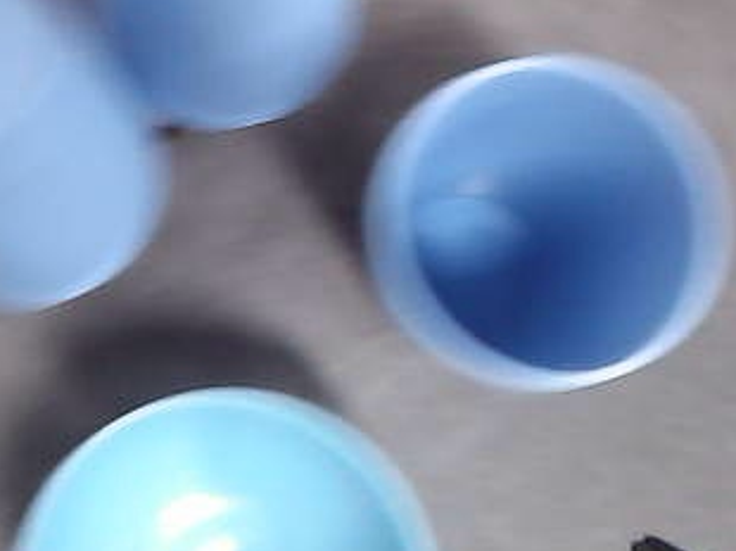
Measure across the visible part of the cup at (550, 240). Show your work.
Physical size: about 8.7 cm
Edge pixels: (514, 59), (580, 385)
Size in pixels = sqrt((580 - 514)^2 + (385 - 59)^2) = 333 px
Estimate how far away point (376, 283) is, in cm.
37.4
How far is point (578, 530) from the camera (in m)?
0.368
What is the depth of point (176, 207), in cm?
37.5
